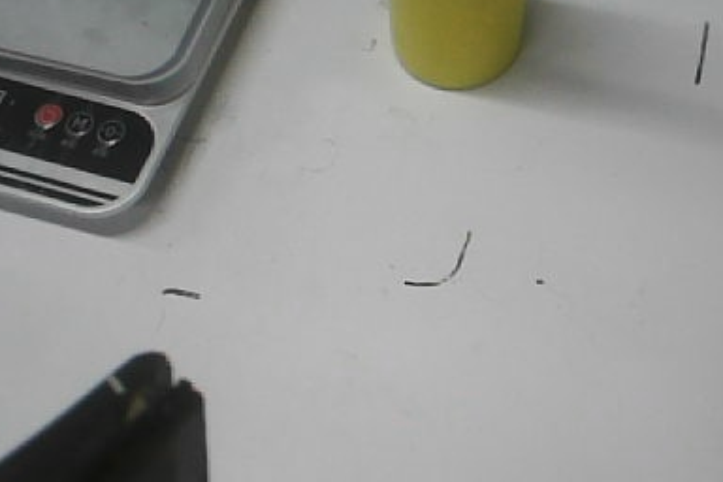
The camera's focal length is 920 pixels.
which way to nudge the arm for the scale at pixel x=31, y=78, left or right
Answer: Left
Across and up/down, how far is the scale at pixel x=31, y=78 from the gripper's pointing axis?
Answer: 7.4 in left; 1.6 in down
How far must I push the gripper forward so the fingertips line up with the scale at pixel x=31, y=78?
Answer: 11.7 in
